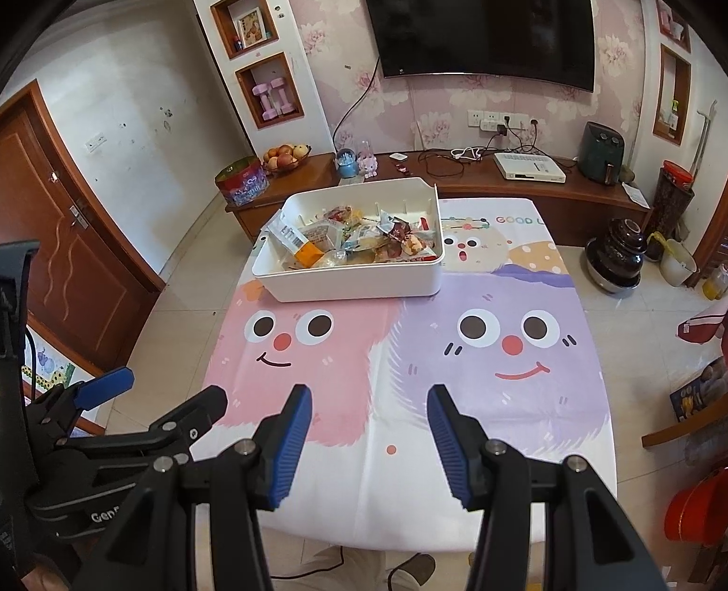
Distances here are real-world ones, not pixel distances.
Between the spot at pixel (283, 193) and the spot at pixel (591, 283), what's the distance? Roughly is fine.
1541 mm
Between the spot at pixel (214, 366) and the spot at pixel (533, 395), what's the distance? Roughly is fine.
519 mm
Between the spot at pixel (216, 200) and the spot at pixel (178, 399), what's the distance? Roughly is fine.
1961 mm
